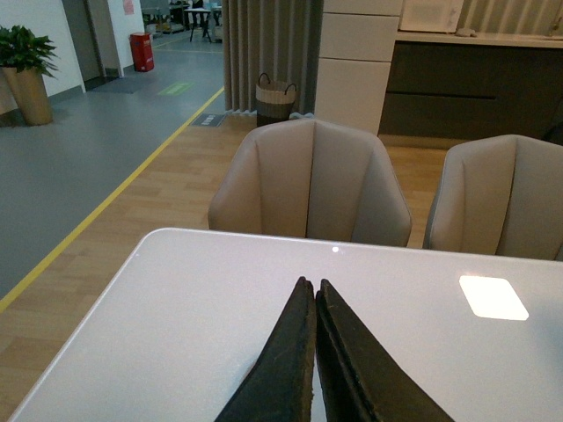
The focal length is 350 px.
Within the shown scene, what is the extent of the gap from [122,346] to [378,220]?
59.5 centimetres

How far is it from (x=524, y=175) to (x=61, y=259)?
1.979m

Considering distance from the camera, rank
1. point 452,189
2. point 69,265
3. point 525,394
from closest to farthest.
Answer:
point 525,394 → point 452,189 → point 69,265

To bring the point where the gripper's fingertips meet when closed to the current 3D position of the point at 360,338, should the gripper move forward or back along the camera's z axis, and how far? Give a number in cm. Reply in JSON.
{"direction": "back", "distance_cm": 2.7}

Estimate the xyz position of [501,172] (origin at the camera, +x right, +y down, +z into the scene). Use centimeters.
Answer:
(53.0, -10.4, 83.7)

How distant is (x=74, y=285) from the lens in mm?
1631

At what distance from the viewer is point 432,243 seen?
77.1 cm

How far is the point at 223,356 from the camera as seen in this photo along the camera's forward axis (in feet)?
1.650

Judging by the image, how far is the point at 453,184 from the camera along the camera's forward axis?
2.648 ft

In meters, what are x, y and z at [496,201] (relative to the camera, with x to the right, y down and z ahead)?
(0.525, -0.035, 0.850)

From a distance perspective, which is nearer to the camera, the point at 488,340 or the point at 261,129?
the point at 488,340

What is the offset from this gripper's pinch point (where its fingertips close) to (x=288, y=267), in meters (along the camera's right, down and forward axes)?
(0.006, 0.079, 0.580)

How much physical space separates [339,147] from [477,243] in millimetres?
423

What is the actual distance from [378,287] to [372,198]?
10.87 inches

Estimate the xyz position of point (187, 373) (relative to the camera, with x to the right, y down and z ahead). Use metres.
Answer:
(-0.129, 0.217, 0.481)

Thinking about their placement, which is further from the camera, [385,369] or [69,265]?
[69,265]

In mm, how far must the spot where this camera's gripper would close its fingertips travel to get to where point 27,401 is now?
519

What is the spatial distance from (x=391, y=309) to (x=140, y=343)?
1.325 ft

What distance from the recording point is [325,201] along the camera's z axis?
0.893m

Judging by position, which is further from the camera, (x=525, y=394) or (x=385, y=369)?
(x=525, y=394)

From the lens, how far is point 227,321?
1.838ft

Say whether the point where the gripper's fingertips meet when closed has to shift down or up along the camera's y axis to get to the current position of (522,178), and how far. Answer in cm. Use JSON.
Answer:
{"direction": "up", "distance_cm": 11.2}

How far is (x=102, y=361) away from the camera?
492 mm

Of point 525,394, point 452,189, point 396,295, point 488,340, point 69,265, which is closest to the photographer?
point 525,394

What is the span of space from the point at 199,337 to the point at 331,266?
281 mm

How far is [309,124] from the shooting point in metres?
0.872

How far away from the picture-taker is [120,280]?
63.7cm
